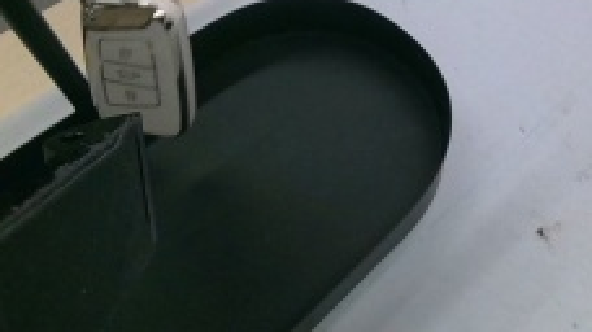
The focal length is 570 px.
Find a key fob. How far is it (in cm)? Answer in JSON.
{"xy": [136, 24], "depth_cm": 20.1}
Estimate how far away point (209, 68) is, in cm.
32.7
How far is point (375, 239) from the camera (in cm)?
27.1
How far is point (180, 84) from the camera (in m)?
0.218
